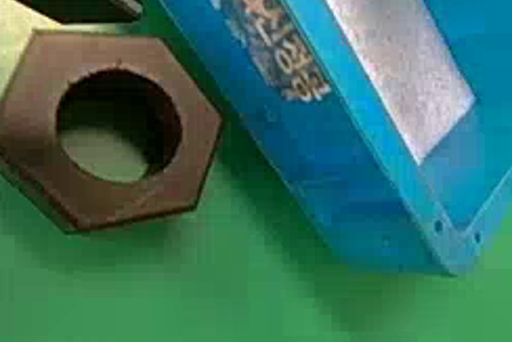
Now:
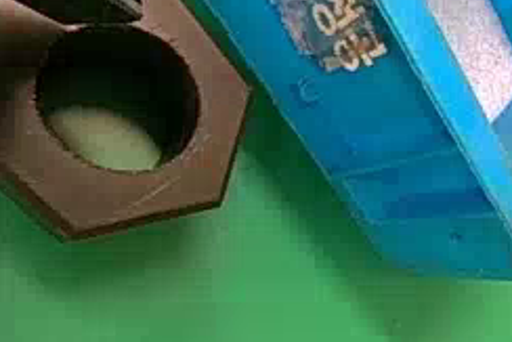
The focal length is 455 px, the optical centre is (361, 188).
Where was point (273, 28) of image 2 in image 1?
[245, 64]
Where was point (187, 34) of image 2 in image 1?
[174, 78]
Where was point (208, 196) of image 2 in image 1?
[186, 202]
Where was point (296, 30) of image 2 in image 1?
[263, 67]
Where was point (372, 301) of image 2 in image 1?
[324, 291]
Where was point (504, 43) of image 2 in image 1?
[452, 69]
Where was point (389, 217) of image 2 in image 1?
[336, 220]
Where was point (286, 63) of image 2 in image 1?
[254, 92]
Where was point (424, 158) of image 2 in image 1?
[361, 174]
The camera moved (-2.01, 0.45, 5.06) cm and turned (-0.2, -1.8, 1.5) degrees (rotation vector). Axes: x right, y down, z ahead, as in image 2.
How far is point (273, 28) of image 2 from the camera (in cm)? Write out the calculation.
In image 1: (245, 64)
Lens distortion: small
With the camera's turn undone = (245, 64) rotated by (0.2, 1.8, -1.5) degrees = (257, 66)
Shift in y = 66 - 28 = 38 px
Pixels from centre = 66 - 188 = -122 px
Depth = (focal length * move down - pixels from centre * move ahead) / shift = (455 * 0.45 - (-122) * 5.06) / 38 = (204.75 - (-617.32)) / 38 = 822.07 / 38 = 21.6 cm
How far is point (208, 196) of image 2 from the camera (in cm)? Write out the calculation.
In image 1: (186, 202)
Lens distortion: small
With the camera's turn undone = (186, 202) rotated by (0.2, 1.8, -1.5) degrees = (203, 205)
Shift in y = 205 - 196 = 9 px, too small to triangulate
Depth: about 16.7 cm
